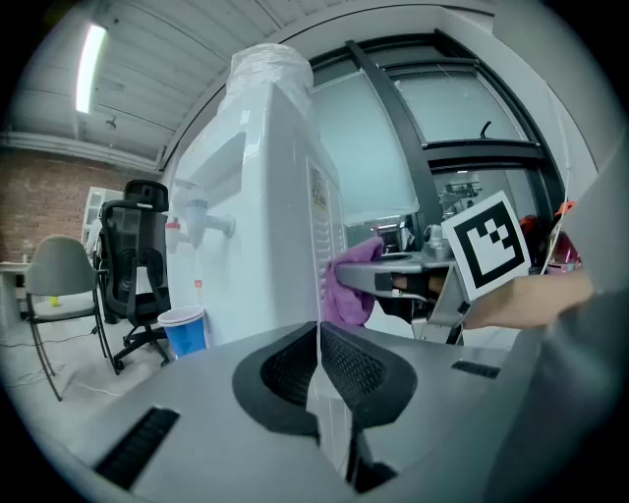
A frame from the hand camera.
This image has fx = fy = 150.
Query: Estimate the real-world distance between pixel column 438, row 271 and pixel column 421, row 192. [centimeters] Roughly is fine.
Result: 63 centimeters.
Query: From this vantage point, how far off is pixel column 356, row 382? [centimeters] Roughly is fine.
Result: 7 centimeters.
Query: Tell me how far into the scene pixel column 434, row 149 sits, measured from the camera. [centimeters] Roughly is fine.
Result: 51 centimeters.
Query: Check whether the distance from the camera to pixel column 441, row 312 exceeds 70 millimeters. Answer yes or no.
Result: Yes.
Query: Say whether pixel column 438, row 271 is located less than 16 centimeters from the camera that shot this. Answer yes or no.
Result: Yes.
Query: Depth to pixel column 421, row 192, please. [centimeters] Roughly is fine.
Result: 55 centimeters.
